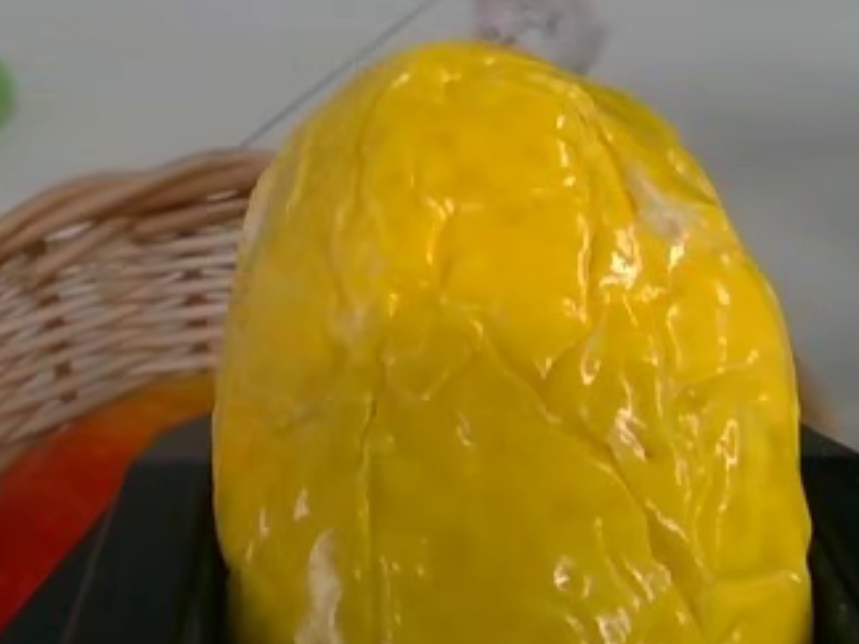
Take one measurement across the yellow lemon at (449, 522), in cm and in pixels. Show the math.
Physical size ≈ 3.9 cm
Edges: (221, 544), (801, 489)
Size in the image = sqrt((801 - 221)^2 + (544 - 489)^2) = 583 px
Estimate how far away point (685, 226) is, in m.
0.072
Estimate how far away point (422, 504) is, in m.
0.063
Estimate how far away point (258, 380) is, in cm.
7.1
